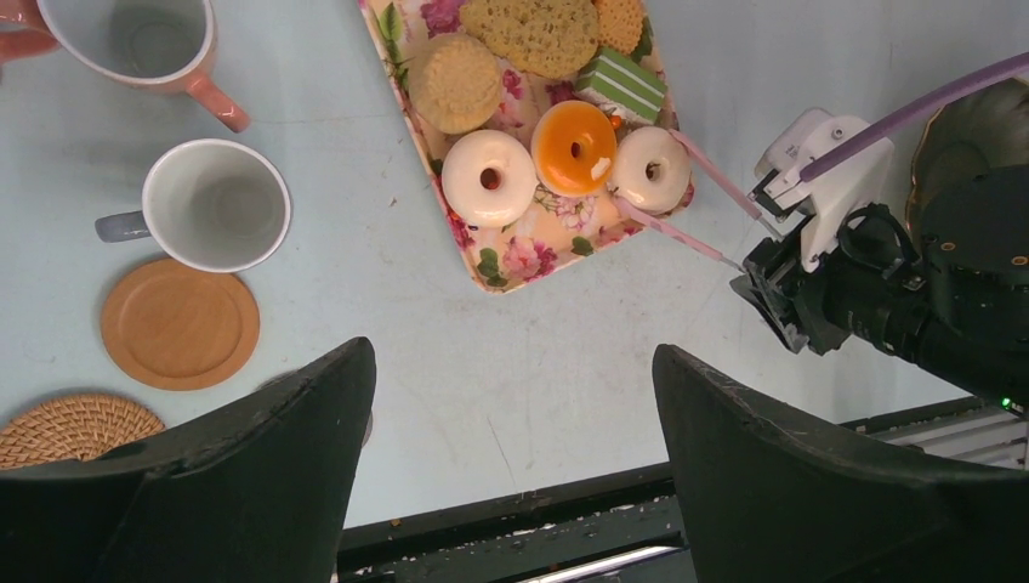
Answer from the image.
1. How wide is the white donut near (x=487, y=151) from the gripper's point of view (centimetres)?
I'd estimate 6.8cm.
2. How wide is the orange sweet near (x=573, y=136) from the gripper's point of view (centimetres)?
I'd estimate 6.6cm.
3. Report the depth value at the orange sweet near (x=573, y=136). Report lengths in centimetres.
The camera is 38.3cm from the orange sweet near (x=573, y=136).
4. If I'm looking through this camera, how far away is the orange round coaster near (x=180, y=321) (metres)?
0.339m, roughly.
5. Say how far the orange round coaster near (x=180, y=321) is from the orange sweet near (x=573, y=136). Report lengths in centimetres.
Just about 29.7cm.
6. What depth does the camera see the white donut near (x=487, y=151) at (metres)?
Close to 0.365m.
